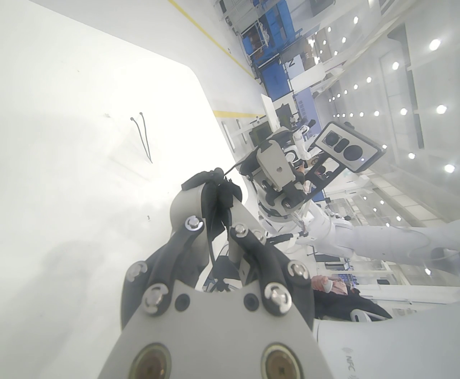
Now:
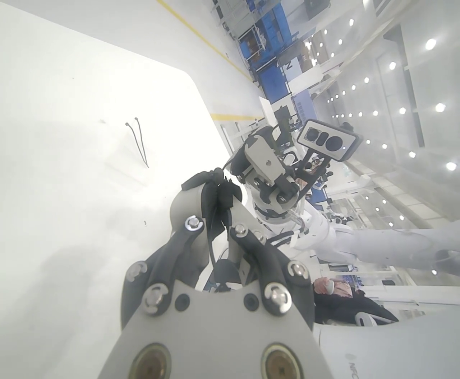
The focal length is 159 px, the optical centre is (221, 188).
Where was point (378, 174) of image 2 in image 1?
[377, 174]
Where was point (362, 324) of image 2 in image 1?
[357, 320]
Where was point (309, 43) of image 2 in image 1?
[312, 41]
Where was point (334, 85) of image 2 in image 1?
[336, 84]
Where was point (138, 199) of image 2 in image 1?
[141, 194]
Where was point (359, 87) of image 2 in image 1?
[361, 86]
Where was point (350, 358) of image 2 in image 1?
[347, 351]
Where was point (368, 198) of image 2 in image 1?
[366, 198]
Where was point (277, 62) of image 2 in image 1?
[280, 59]
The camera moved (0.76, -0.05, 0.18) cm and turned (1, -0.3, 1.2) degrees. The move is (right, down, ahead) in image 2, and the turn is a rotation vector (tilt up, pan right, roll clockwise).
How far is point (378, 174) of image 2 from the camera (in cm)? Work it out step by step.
In image 1: (377, 174)
Lens distortion: small
Without the rotation = (377, 174) rotated by (-1, 0.3, -1.2) degrees = (378, 173)
Disparity in y = 173 - 174 = -1 px, too small to triangulate
Depth ≈ 515.2 cm
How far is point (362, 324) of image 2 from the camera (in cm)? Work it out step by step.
In image 1: (357, 320)
Lens distortion: small
Without the rotation = (357, 320) rotated by (-1, 0.3, -1.2) degrees = (363, 322)
Disparity in y = 322 - 324 = -2 px, too small to triangulate
Depth ≈ 71.6 cm
